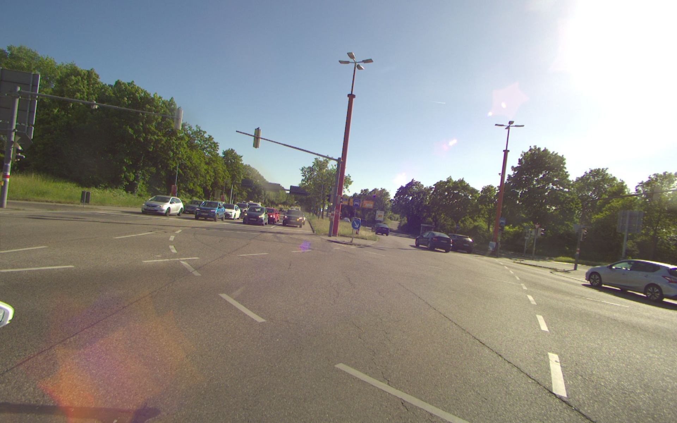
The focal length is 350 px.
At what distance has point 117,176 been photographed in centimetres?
3759

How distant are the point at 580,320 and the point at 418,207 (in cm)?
6748

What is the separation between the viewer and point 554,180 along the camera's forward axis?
45980 millimetres

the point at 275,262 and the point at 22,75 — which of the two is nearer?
the point at 275,262

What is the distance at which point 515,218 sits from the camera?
46986 mm

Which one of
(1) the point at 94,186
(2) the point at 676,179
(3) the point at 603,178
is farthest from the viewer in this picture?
(3) the point at 603,178

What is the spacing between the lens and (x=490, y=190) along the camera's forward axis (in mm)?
52641

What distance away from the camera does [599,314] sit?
29.1ft

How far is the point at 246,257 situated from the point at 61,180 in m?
34.1

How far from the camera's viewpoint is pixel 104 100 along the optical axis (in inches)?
1572

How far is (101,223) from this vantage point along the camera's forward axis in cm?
1541

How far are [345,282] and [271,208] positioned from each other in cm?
3412

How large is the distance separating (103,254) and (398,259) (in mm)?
11339

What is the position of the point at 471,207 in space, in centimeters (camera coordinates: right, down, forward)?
(2095, -216, 5551)

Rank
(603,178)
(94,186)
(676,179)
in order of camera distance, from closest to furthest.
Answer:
(94,186) < (676,179) < (603,178)

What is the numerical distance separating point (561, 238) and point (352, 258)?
155ft

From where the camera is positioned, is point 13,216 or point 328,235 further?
point 328,235

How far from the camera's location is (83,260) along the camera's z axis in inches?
281

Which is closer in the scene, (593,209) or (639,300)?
(639,300)

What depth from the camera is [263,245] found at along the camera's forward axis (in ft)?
47.0

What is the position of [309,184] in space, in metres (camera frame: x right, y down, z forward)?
(-5.58, -6.47, 64.34)

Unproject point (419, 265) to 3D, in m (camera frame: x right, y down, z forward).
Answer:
(3.30, 1.77, 14.41)

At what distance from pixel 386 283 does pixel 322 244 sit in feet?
31.4
